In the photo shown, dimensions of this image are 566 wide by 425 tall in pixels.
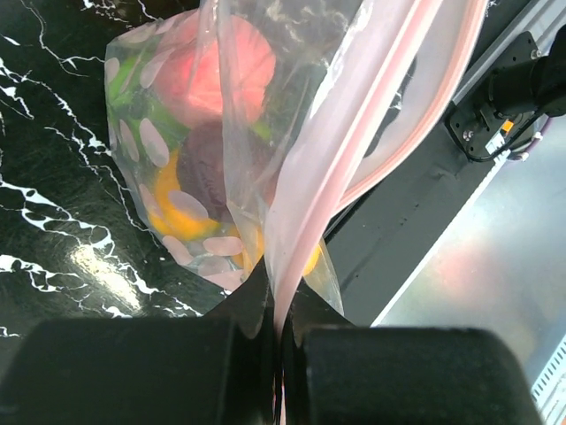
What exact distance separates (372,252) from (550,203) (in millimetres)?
351

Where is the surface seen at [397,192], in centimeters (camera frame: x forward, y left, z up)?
(42.7, -14.0, 2.9)

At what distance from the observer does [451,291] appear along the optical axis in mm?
479

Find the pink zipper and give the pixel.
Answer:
(305, 204)

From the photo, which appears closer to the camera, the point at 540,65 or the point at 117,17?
the point at 117,17

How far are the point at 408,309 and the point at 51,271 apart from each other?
404mm

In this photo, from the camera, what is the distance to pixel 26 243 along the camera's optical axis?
0.288 metres

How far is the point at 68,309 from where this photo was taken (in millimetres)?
304

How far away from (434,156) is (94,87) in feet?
1.281

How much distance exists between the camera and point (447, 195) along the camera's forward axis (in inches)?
18.01

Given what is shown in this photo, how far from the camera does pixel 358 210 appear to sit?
1.343 feet

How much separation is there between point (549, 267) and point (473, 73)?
346mm

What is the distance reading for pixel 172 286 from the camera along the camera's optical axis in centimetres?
33.7

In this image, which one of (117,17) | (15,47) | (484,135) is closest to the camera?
(15,47)

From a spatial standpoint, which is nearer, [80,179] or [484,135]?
[80,179]

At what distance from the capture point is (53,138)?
0.289 m

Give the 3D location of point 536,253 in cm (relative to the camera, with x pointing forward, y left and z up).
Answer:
(54.4, -40.3, -6.0)

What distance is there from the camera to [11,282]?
0.938ft
